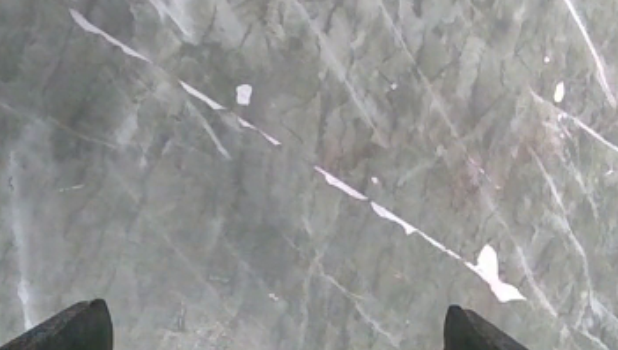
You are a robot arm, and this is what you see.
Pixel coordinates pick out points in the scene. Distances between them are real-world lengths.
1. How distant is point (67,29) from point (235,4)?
I'd say 5.7 cm.
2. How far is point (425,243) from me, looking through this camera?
It's roughly 30.3 cm from the lens.
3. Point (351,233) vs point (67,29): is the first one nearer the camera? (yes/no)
no
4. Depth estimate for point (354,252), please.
29.0 cm.
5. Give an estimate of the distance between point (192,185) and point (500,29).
About 14.3 cm apart.
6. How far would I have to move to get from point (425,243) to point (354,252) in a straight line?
3.2 cm
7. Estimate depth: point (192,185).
About 26.2 cm from the camera.
